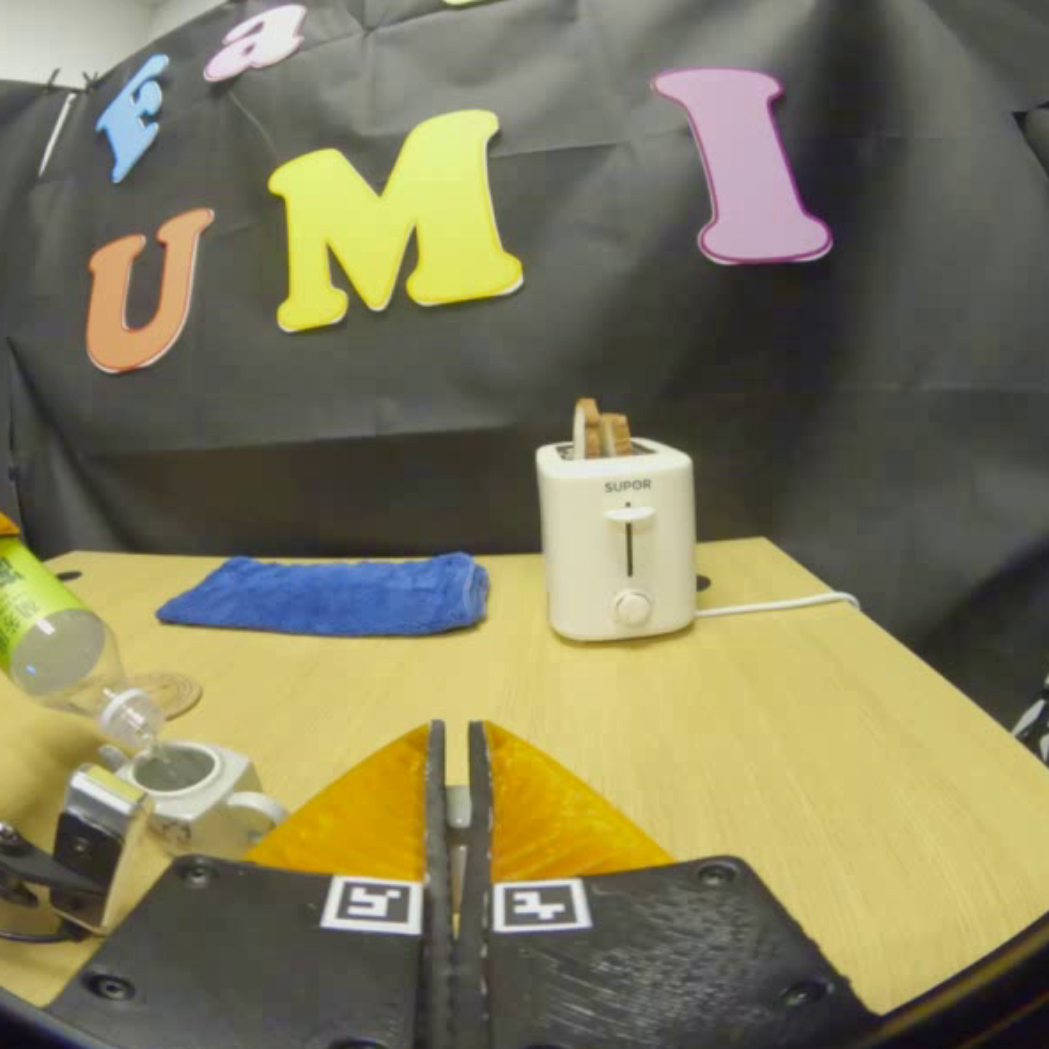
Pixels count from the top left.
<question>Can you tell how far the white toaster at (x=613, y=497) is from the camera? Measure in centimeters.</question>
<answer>41.4 cm</answer>
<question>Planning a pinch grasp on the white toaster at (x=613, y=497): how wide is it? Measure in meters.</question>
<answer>0.120 m</answer>
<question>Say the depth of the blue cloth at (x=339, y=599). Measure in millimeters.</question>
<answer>554 mm</answer>
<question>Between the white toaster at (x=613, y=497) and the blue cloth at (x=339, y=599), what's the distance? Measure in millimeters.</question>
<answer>305 mm</answer>
